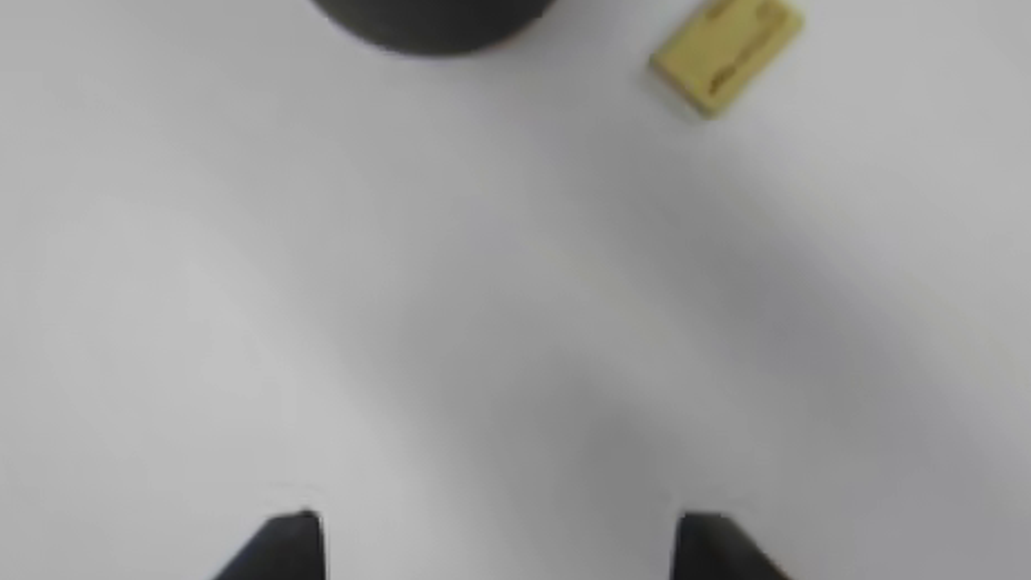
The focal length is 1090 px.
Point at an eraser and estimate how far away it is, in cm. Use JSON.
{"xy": [730, 39], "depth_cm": 26.9}
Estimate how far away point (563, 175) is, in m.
0.28
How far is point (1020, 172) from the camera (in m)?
0.27
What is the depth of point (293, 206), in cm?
28.0
